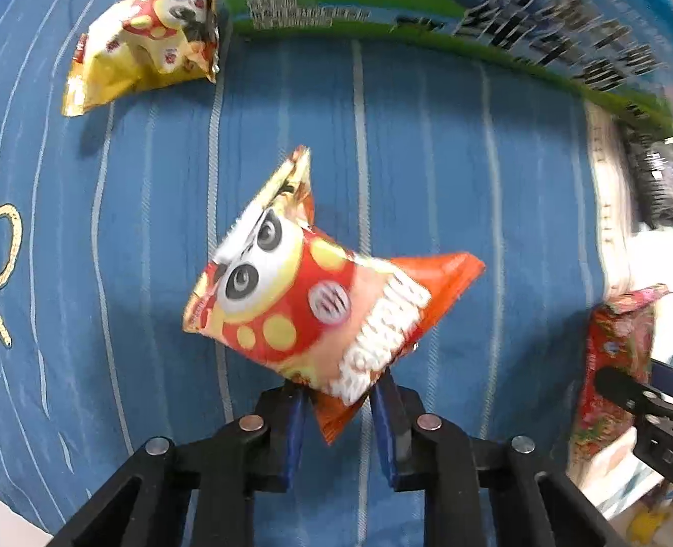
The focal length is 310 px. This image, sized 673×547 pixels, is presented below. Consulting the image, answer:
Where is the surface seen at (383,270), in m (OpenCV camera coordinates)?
(0.014, -0.001, 0.089)

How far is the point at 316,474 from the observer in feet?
0.458

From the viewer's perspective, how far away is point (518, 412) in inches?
5.75

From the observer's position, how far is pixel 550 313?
0.144 meters

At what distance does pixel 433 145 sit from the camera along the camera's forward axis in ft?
0.444

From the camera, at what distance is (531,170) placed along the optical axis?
13.9 centimetres

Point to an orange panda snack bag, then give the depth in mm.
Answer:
(314, 291), 85 mm

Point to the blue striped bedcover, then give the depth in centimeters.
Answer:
(130,240), 13.1 centimeters

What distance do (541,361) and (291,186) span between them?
0.160 metres

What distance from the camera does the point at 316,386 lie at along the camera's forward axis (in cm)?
8.8

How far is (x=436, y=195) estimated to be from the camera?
0.137 m

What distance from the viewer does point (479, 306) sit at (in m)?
0.141

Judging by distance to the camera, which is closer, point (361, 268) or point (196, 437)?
point (361, 268)

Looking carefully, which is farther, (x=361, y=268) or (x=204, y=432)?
(x=204, y=432)

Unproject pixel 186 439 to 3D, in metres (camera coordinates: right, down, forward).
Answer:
(-0.081, 0.089, 0.136)

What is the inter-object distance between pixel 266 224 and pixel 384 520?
0.598ft

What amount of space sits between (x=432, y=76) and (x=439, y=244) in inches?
3.52

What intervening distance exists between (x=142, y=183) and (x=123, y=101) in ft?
0.189

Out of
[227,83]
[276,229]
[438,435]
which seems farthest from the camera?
[227,83]
